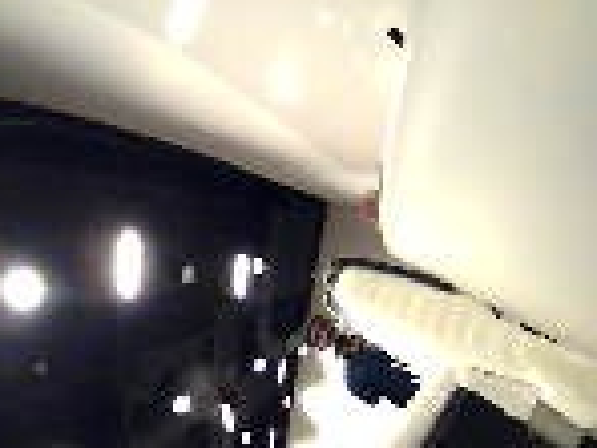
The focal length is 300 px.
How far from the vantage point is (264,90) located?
1600 millimetres

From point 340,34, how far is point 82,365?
3543 mm

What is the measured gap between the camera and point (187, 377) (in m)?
3.89

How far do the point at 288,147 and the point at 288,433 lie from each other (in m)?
6.24

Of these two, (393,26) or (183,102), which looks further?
(183,102)

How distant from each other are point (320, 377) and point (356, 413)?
3.608ft

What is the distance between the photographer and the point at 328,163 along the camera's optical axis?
3032 mm

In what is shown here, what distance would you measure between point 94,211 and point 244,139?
1687mm

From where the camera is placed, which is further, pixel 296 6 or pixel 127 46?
pixel 127 46

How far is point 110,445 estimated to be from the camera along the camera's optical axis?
8.914ft

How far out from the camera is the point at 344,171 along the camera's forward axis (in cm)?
326.7

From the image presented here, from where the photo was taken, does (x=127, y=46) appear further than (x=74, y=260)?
No

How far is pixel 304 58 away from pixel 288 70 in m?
0.15

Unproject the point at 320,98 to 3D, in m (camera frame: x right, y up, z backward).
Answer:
(0.102, 0.648, -1.562)

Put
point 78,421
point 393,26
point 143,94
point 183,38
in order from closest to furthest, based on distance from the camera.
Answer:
point 393,26
point 183,38
point 143,94
point 78,421

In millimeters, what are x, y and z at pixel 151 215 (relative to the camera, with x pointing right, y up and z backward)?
(-1711, 133, -3480)

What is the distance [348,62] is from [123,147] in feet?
9.36

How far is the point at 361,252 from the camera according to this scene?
6.35m

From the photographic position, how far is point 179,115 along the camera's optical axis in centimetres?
224.3

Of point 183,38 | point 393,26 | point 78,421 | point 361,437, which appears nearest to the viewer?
point 393,26

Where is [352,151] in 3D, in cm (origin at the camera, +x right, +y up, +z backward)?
(41.8, 58.3, -241.8)

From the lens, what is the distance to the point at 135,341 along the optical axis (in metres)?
3.26

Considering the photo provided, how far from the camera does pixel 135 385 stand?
317.8 cm
